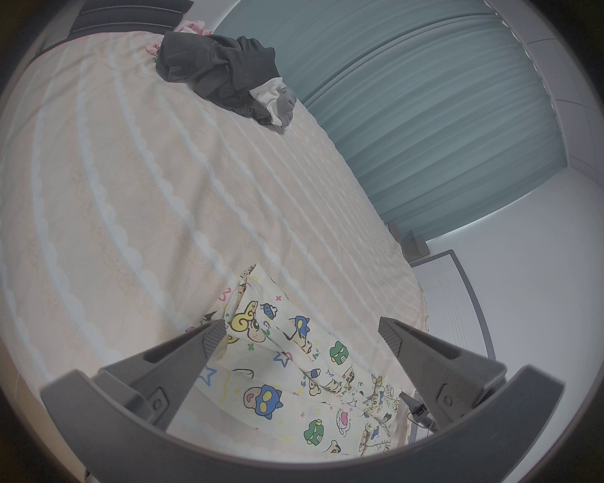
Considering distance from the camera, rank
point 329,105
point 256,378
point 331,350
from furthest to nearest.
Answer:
point 329,105 → point 331,350 → point 256,378

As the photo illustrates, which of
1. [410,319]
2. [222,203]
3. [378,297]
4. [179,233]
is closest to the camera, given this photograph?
[179,233]

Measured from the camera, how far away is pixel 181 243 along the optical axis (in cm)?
15.8

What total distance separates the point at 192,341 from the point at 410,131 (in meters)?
1.61

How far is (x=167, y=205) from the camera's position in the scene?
0.519 feet

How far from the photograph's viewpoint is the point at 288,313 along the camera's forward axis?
0.692 ft

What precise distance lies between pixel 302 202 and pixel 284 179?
0.230ft

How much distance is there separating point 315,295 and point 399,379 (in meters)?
0.51

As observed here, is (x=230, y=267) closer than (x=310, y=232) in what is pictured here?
Yes

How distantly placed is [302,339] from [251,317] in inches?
3.49

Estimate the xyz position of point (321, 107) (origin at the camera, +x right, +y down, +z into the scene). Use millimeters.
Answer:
(171, -1136, 1131)

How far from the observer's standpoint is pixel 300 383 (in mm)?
162

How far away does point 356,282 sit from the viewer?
44.3 centimetres

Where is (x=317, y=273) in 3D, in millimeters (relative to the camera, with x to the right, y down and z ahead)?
(32, 63, 318)

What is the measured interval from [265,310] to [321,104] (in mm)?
1565

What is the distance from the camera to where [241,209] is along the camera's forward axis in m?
0.24

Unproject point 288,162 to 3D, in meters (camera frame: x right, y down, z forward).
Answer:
(-0.035, -0.218, 0.423)

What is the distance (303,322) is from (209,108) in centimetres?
46.5

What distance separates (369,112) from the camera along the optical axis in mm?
1037

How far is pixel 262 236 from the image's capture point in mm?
253

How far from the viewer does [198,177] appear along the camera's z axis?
0.663 ft

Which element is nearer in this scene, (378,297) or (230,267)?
(230,267)

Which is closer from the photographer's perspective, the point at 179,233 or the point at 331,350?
the point at 179,233
